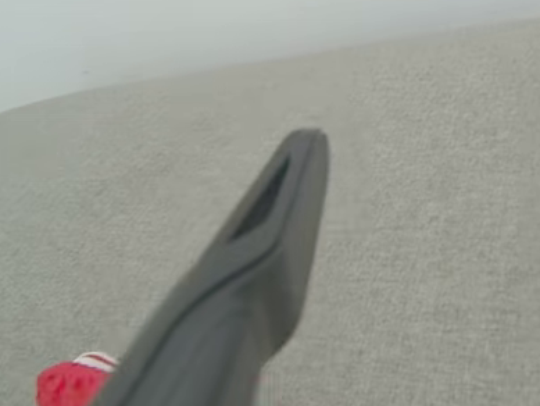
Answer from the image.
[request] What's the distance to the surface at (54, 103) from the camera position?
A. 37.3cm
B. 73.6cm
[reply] B
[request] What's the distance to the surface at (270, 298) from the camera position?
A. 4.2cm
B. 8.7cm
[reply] B
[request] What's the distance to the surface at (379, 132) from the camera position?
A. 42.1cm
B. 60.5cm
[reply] A
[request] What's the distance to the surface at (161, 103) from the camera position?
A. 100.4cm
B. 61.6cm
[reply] B
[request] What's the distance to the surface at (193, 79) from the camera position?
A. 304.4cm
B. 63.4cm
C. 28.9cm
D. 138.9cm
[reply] B
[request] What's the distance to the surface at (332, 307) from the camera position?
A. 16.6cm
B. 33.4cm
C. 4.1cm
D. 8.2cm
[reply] B
